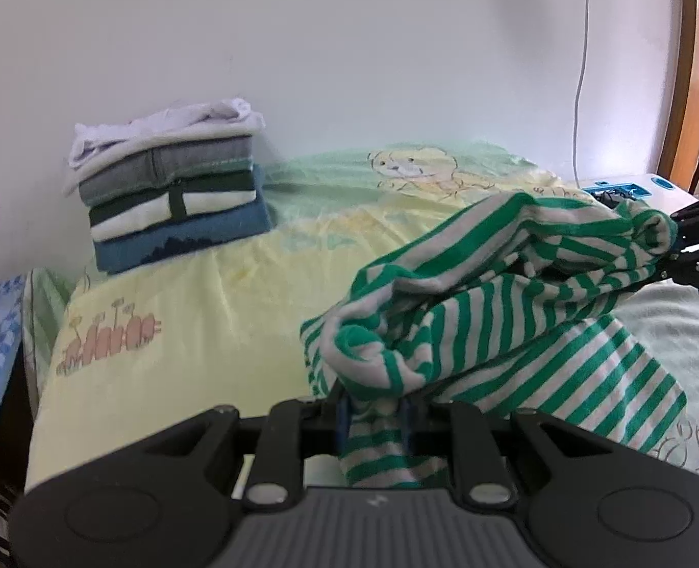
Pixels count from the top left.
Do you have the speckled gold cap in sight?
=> No.
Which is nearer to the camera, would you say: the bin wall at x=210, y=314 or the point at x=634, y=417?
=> This photo doesn't show any bin wall.
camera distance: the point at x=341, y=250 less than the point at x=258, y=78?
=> Yes.
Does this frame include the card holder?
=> No.
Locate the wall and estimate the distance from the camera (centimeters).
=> x=369, y=52, 59.8 cm
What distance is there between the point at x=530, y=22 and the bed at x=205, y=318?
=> Around 86.5 cm, point to point.
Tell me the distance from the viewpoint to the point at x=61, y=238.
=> Roughly 55.2 cm.
